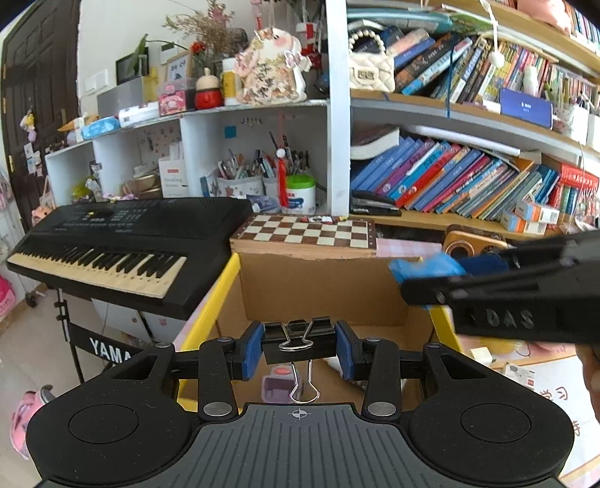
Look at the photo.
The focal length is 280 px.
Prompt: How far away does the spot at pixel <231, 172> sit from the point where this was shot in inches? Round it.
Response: 31

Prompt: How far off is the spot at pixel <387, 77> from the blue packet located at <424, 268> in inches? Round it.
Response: 19

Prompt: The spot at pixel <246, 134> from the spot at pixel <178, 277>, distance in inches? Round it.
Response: 23

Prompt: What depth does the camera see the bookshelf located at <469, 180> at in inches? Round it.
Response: 23

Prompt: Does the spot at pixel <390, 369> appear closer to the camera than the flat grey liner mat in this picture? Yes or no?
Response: Not visible.

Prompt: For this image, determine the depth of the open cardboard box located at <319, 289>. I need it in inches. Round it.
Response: 14

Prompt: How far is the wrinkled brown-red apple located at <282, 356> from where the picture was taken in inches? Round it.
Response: No wrinkled brown-red apple in this image.

